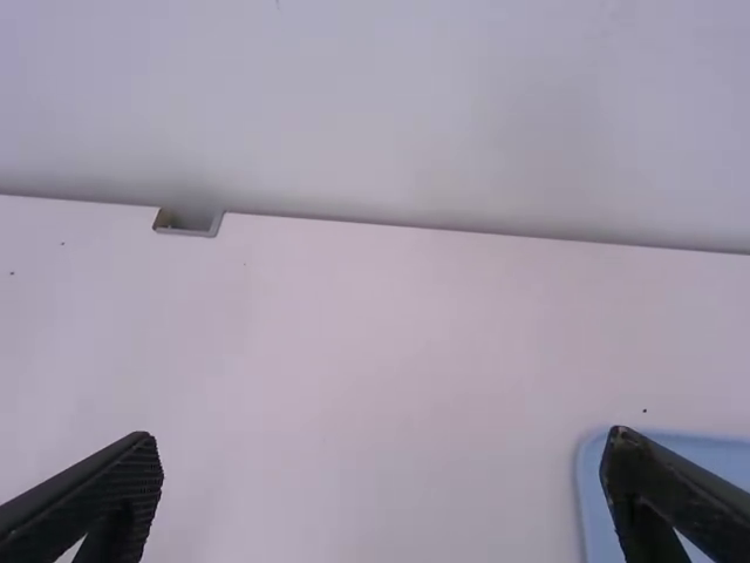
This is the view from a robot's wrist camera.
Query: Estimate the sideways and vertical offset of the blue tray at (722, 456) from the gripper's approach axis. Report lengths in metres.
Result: It's 0.255 m right and 0.188 m down.
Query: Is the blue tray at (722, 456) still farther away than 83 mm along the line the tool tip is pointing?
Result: yes
